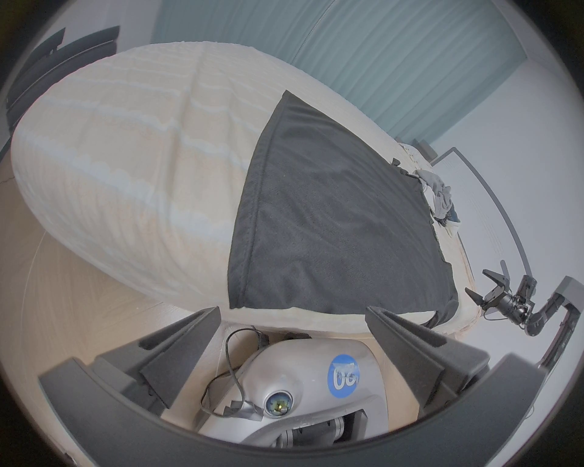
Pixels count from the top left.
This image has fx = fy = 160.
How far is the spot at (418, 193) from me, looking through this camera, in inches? 19.1
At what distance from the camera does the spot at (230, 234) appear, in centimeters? 11.5
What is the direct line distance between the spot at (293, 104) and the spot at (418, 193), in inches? 21.0
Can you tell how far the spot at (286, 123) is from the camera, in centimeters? 22.2
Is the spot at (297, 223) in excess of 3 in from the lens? Yes
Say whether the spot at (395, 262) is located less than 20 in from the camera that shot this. Yes
